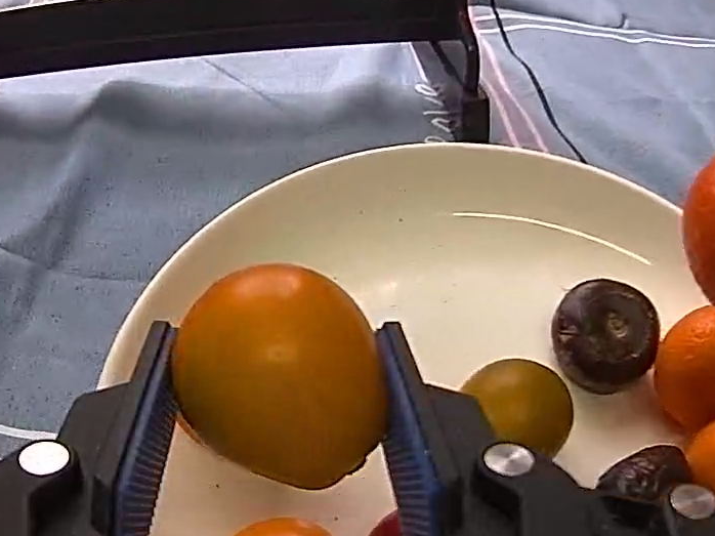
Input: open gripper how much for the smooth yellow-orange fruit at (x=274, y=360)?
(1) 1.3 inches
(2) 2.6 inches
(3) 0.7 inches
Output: (1)
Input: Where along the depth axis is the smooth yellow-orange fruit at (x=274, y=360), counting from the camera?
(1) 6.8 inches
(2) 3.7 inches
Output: (2)
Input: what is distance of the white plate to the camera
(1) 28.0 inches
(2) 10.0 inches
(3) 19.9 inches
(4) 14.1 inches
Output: (2)
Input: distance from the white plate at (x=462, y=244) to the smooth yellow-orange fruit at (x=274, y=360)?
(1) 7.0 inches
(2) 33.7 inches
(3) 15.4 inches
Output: (1)
